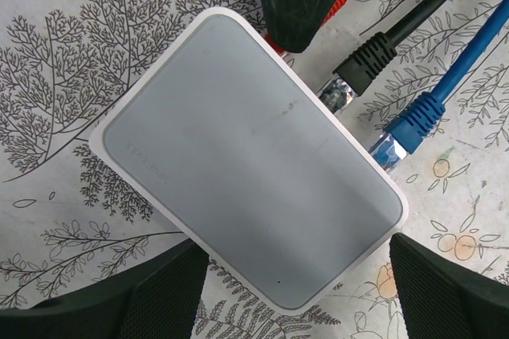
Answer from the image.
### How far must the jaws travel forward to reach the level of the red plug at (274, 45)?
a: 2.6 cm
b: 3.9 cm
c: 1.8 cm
b

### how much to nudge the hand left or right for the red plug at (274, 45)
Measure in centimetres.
0.9 cm left

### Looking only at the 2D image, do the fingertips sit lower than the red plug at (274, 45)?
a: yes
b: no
a

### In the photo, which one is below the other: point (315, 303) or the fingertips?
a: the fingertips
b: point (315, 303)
b

